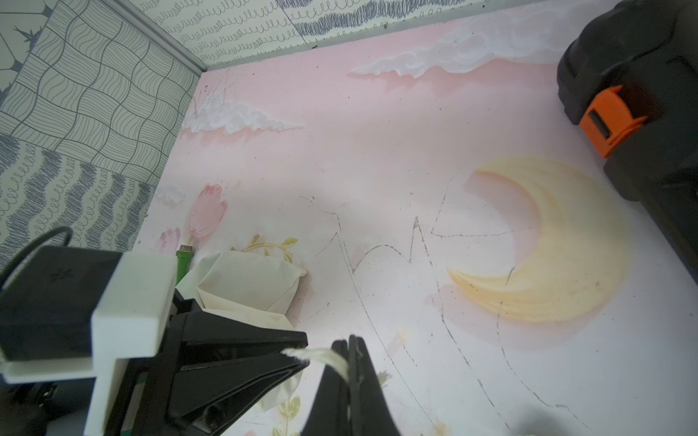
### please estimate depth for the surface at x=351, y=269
31.2 centimeters

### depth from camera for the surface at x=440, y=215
27.8 centimeters

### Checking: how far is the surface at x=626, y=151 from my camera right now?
17.7 centimeters

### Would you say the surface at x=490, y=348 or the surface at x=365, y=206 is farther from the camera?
The surface at x=365, y=206

